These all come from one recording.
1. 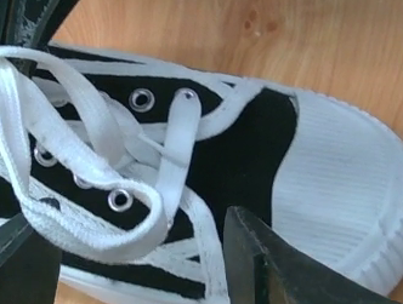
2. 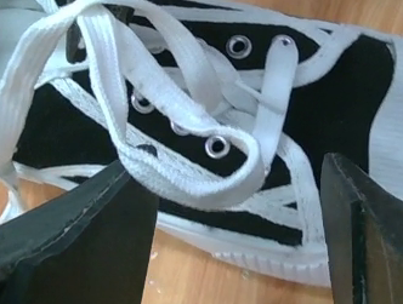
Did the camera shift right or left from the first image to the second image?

left

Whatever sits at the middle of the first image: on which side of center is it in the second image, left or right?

right

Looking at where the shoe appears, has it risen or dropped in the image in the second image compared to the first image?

risen

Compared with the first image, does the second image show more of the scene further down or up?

down

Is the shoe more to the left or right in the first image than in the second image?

left

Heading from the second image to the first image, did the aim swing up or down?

up

